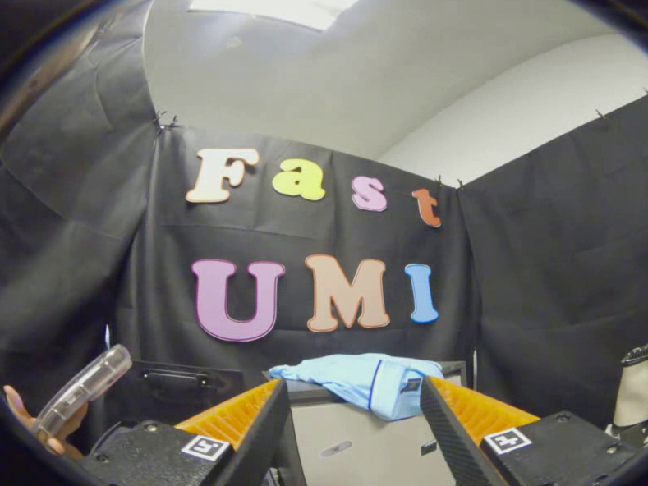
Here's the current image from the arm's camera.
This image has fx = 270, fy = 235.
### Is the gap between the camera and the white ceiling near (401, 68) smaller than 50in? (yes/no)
no

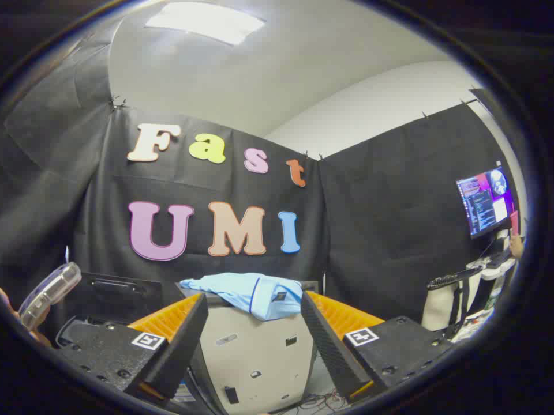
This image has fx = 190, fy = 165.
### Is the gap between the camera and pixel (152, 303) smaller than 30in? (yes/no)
yes

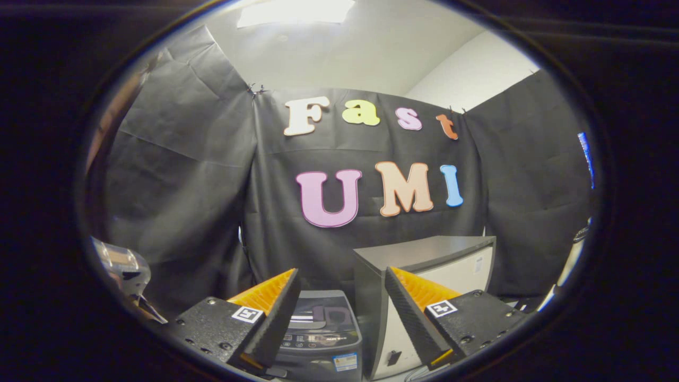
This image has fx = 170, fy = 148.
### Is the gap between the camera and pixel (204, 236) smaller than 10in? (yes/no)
no

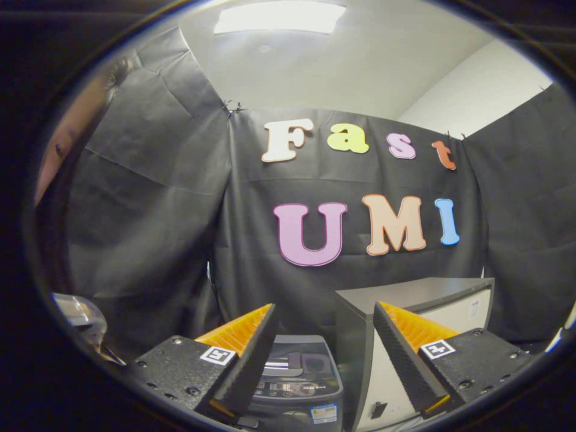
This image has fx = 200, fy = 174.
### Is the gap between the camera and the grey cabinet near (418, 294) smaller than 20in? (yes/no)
yes

